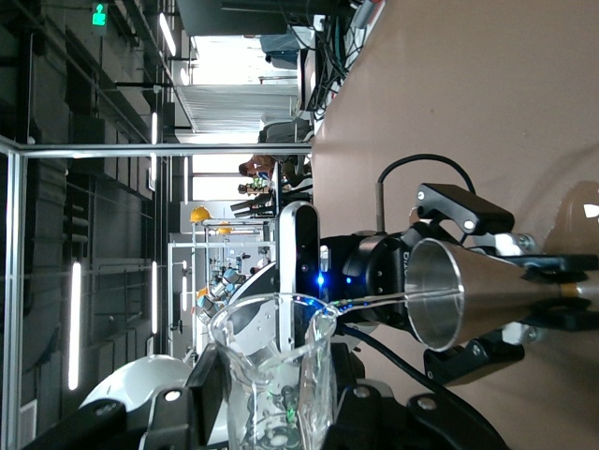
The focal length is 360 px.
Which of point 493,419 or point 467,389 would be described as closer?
point 493,419

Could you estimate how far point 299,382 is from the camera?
141 millimetres

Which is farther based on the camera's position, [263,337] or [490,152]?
[490,152]

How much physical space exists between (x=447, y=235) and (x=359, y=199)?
0.597 m

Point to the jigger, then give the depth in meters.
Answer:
(468, 292), 0.144 meters

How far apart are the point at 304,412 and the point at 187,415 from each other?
5.6 cm

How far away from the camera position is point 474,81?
0.401 meters

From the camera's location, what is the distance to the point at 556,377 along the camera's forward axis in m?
0.300

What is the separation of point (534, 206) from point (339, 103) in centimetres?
78.9

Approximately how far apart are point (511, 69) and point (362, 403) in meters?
0.361

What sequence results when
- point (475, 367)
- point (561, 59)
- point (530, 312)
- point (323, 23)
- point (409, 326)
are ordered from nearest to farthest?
point (530, 312), point (475, 367), point (409, 326), point (561, 59), point (323, 23)

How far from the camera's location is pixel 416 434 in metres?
0.102

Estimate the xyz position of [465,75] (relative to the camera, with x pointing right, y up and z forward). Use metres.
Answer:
(0.191, 0.176, 0.419)

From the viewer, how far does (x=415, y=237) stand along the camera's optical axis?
0.866 feet

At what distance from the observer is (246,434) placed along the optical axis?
144 mm

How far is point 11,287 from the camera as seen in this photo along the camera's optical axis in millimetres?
1306

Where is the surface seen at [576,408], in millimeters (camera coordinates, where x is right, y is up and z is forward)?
(216, -143, 283)

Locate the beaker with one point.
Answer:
(273, 375)

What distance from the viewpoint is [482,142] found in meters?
0.390
